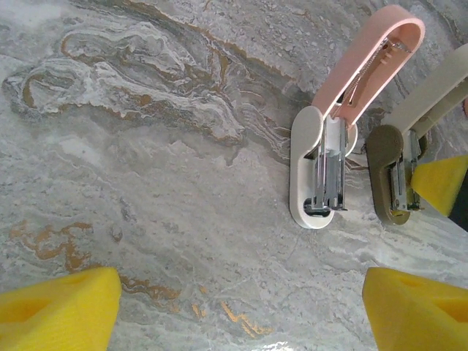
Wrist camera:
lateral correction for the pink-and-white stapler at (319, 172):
right
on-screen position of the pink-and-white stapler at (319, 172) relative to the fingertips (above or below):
above
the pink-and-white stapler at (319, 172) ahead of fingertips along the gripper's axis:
0.072 m
